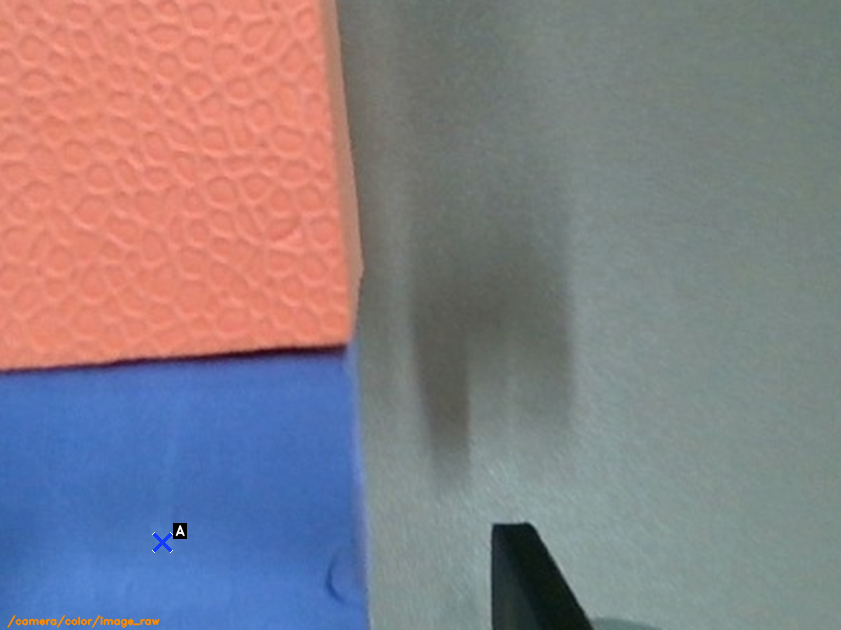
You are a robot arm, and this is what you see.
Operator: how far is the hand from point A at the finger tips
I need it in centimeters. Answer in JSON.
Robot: {"result_cm": 4.6}
